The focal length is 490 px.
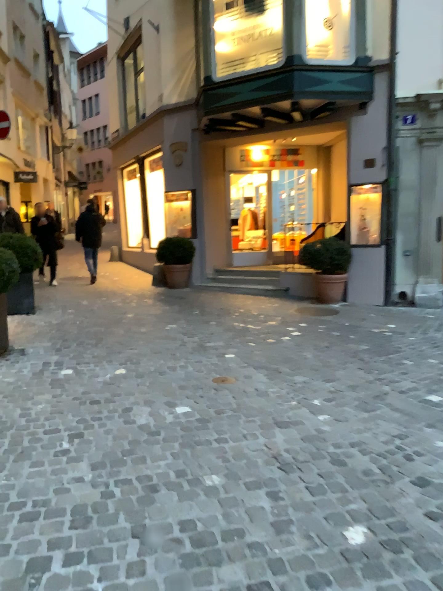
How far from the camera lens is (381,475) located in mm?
2521

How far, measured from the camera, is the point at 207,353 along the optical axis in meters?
4.89

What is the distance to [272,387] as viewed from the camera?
3883 millimetres

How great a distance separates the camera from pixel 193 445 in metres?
2.86

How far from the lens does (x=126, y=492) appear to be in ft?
7.77

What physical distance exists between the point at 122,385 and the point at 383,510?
2.27m

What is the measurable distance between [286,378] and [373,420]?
1010 mm

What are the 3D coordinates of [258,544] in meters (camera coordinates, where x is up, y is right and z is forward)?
(-1.03, 0.15, 1.98)

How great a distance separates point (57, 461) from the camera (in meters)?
2.66

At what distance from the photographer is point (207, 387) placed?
153 inches

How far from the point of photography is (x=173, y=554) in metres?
1.93

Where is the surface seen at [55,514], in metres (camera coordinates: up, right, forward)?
(-1.00, -0.73, 2.19)

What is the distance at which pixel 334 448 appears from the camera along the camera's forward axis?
9.29ft

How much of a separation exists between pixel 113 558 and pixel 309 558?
29.8 inches

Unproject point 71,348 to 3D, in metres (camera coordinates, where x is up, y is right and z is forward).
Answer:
(-0.60, -1.51, 4.99)

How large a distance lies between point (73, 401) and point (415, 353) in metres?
3.21

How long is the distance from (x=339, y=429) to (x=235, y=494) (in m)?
1.00
